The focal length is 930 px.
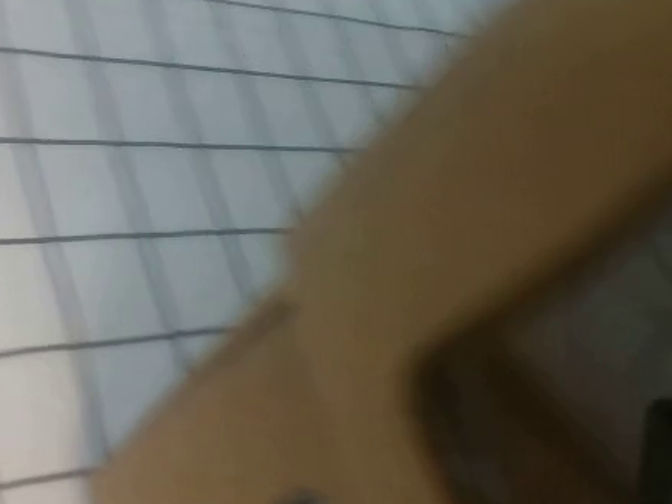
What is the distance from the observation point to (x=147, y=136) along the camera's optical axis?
16.70 inches

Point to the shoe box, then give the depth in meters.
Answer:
[538,108], 0.172 meters

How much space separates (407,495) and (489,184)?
0.218 ft

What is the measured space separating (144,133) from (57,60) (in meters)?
0.049

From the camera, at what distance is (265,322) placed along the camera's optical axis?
0.238 metres

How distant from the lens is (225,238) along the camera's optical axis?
41.2 cm

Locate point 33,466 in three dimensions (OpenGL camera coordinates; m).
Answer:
(-0.103, -0.073, -0.318)

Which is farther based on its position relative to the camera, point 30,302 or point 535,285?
point 30,302

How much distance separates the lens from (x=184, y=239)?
40.3cm

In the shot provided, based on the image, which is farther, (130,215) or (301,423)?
(130,215)

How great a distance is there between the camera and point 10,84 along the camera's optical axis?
0.403 m

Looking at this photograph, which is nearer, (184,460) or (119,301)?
(184,460)

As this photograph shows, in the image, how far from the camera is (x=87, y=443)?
33.0 centimetres

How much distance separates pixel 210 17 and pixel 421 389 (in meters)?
0.345

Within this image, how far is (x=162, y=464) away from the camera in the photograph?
0.894 ft

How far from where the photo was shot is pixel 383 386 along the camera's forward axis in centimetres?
19.7

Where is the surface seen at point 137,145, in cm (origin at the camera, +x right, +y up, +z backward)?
(-8.8, 4.7, -41.9)

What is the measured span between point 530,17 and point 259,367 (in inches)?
4.40
